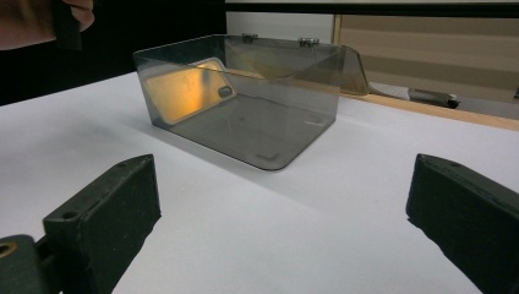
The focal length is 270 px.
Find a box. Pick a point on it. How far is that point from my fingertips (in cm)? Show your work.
Where the fingertips would meet: pixel (279, 162), depth ≈ 11.2 cm
Box: pixel (240, 91), depth ≈ 24.5 cm
Forward = object depth - fingertip depth = 24.5 - 11.2 = 13.3 cm
Right of the fingertips ≈ -2.6 cm
Down from the fingertips ≈ -5.7 cm
Distance = √(forward² + right² + down²) = √(13.3² + (-2.6)² + (-5.7)²) = 14.7 cm
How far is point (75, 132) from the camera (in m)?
0.37
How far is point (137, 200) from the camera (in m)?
0.08
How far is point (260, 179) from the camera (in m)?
0.27
